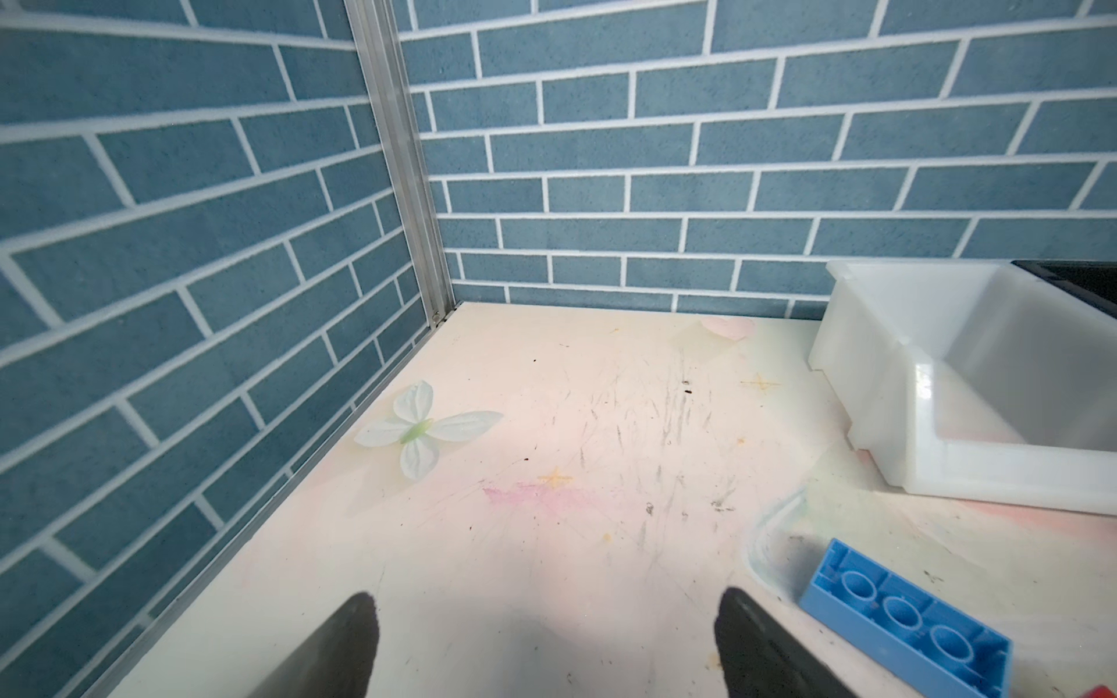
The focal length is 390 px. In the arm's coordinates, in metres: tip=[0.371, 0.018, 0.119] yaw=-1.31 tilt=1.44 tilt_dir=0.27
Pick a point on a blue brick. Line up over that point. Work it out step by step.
Blue brick: at (906, 616)
Spot straight below the gripper: below the picture
Offset right in the picture ~ 0.159 m
Offset up in the picture ~ 0.038 m
Picture right, in the arm's axes = (cos(yaw), sin(yaw)) = (cos(-1.31), sin(-1.31)) = (0.258, -0.966)
Picture up, in the arm's axes = (-sin(yaw), cos(yaw)) = (0.966, 0.258)
Move = offset right * picture right + offset up * picture up = 0.159 * (0.258, -0.966) + 0.038 * (0.966, 0.258) = (0.078, -0.144) m
Target = tip + move = (0.371, 0.018) + (0.078, -0.144) = (0.449, -0.126) m
Distance to move = sqrt(0.078**2 + (-0.144)**2) = 0.164 m
Already lined up (within 0.02 m)? 0.164 >= 0.02, so no
